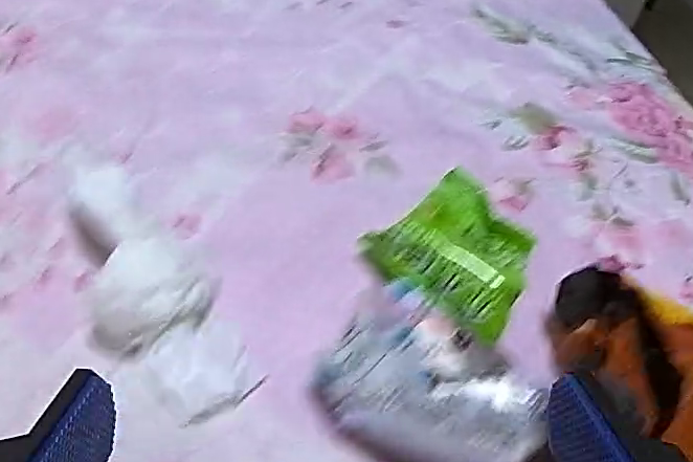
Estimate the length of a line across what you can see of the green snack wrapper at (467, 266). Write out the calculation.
Actual size ~ 5.0 cm
Endpoints: (410, 211), (511, 310)
Size in the image = sqrt((511 - 410)**2 + (310 - 211)**2) = 141 px
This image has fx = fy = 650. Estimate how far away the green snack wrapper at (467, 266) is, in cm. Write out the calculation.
Distance = focal length * actual size / size in the image = 650 * 5.0 / 141 = 23.0 cm
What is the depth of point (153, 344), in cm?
19.0
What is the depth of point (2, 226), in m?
0.213
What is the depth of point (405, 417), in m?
0.169
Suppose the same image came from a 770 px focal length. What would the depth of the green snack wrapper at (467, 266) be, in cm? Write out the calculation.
Distance = focal length * actual size / size in the image = 770 * 5.0 / 141 = 27.3 cm
